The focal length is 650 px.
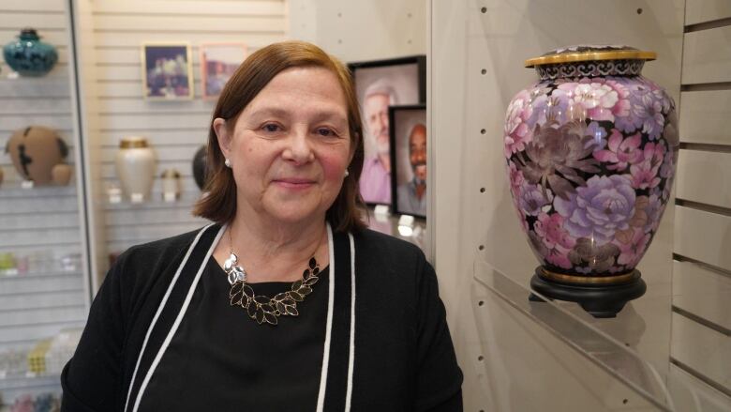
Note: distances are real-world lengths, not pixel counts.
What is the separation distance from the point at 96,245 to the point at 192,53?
3.42 ft

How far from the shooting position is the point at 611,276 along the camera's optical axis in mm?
980

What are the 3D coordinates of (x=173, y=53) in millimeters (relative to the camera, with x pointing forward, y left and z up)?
(3205, 941, 746)

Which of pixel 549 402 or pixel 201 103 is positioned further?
pixel 201 103

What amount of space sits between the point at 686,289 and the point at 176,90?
8.52 ft

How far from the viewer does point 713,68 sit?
47.8 inches

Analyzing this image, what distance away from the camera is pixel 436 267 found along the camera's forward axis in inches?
53.4

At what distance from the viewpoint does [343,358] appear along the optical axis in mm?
1222

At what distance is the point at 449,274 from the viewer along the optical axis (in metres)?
1.36

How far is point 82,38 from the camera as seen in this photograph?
2895mm

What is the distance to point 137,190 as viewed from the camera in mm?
3113

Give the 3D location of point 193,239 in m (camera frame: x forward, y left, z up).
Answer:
(1.40, 0.37, -0.07)

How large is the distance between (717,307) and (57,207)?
2964mm

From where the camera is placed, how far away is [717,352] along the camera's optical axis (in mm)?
1046

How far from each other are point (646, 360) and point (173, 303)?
2.84ft

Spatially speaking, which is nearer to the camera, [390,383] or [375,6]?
[390,383]

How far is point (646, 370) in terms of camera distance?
0.83 m

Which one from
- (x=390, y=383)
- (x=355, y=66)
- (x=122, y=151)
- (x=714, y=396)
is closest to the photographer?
(x=714, y=396)

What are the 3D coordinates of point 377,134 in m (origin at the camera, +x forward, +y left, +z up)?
(1.88, -0.03, 0.21)

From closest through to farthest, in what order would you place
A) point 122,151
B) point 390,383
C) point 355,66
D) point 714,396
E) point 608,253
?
1. point 714,396
2. point 608,253
3. point 390,383
4. point 355,66
5. point 122,151

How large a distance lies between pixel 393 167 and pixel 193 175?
169cm

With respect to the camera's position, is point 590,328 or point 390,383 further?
point 390,383

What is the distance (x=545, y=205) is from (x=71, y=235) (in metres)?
2.84
